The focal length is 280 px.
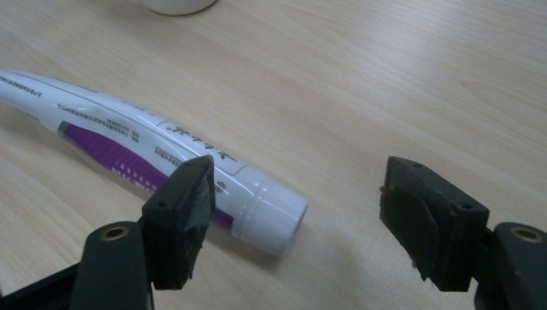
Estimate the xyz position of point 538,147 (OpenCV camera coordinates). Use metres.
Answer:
(0.150, -0.004, 0.157)

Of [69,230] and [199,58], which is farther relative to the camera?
[199,58]

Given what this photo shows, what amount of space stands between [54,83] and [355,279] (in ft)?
0.574

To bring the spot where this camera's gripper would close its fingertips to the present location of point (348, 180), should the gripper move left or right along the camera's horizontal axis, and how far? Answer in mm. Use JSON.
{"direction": "right", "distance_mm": 31}

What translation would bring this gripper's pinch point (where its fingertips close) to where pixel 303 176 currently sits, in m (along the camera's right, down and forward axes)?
(0.008, 0.005, 0.037)

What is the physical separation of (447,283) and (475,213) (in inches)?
0.78

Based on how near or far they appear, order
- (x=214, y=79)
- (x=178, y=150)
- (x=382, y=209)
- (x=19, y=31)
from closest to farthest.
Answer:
1. (x=382, y=209)
2. (x=178, y=150)
3. (x=214, y=79)
4. (x=19, y=31)

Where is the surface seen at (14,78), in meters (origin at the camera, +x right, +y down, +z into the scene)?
(-0.134, -0.040, 0.145)

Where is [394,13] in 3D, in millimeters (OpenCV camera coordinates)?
(96, -112, 221)

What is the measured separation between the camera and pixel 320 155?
15.6 centimetres

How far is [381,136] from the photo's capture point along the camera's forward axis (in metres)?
0.162

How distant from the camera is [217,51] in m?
0.199

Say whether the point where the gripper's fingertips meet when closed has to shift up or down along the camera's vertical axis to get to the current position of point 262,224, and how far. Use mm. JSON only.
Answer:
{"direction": "down", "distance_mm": 20}

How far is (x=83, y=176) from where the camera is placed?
0.488 ft

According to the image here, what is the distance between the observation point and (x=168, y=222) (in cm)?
6.2

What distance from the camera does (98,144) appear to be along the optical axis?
0.443 ft

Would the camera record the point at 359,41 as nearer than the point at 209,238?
No

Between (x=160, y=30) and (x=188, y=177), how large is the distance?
0.590 ft

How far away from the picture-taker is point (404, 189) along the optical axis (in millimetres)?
85

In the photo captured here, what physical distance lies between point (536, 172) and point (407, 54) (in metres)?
0.104

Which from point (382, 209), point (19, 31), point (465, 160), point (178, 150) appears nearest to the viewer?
point (382, 209)

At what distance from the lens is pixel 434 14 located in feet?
0.723

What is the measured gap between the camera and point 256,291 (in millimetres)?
122

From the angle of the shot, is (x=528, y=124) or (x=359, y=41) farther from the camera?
(x=359, y=41)

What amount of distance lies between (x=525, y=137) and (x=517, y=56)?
73 millimetres

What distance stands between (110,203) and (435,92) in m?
0.201

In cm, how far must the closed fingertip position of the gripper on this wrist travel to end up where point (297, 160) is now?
4.2
